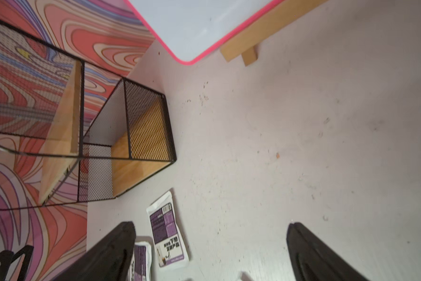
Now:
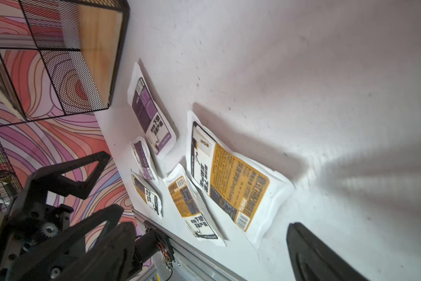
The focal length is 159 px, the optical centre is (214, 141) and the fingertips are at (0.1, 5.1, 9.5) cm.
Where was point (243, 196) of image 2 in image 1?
out of view
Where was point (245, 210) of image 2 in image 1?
out of view
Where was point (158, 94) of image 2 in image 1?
[180, 219]
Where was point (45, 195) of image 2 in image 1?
out of view
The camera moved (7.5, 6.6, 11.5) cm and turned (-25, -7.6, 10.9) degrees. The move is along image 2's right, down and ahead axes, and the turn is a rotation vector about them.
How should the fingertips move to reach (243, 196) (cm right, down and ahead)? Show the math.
In image 1: out of view, so can't triangulate
Estimated depth ≈ 15.3 cm
Right of the camera ≈ 2.8 cm
Down from the camera ≈ 4.9 cm
From the fingertips = (right, down, depth) - fingertips = (2.8, 4.9, 15.3) - (0.1, 5.1, 9.5) = (2.7, -0.2, 5.8) cm
Between the fingers? no
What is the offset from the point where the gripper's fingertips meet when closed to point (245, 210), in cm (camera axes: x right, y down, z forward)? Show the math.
In image 1: out of view, so can't triangulate
Estimated depth ≈ 15.9 cm
Right of the camera ≈ 3.1 cm
Down from the camera ≈ 6.4 cm
From the fingertips = (right, down, depth) - fingertips = (3.1, 6.4, 15.9) - (0.1, 5.1, 9.5) = (3.0, 1.3, 6.4) cm
Between the fingers? no
